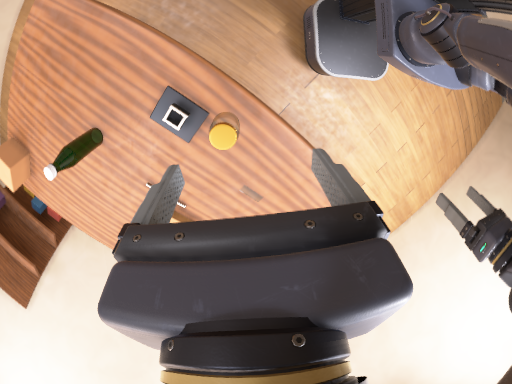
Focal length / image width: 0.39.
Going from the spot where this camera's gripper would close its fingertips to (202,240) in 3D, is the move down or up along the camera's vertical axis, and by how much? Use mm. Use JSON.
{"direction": "down", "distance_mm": 40}

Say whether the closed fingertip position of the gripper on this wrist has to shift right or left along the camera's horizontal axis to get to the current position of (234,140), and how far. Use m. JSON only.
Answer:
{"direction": "left", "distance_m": 0.036}

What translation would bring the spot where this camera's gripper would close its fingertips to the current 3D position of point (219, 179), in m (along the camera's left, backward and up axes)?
(0.098, -0.407, 0.015)

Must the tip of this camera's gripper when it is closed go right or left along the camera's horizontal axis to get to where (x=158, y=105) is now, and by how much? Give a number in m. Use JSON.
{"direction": "left", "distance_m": 0.234}

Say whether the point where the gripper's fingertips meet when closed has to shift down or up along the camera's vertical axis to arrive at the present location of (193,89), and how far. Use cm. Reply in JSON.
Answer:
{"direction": "up", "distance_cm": 22.4}

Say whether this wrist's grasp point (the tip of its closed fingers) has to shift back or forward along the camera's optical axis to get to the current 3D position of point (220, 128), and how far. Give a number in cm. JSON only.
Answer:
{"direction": "forward", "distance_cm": 22.1}

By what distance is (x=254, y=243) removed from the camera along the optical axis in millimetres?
67

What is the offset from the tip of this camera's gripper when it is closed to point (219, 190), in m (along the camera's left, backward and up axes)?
(0.102, -0.430, -0.017)

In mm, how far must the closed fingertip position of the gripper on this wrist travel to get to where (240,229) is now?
96

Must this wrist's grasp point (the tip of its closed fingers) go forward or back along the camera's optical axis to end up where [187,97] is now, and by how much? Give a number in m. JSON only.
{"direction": "forward", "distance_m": 0.264}

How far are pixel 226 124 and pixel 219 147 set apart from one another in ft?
0.173

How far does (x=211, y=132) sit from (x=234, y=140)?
1.99 inches

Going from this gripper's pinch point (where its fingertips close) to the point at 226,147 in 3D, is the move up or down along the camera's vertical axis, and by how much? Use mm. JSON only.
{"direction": "up", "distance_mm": 72}

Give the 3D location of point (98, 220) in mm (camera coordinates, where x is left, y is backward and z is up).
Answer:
(654, -638, -118)

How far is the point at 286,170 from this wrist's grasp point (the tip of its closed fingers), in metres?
0.417

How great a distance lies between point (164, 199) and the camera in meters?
0.124

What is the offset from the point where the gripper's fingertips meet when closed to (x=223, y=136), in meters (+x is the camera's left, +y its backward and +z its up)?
(0.059, -0.231, 0.092)

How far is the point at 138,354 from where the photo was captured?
1.239 metres

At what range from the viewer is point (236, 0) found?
77.6 centimetres
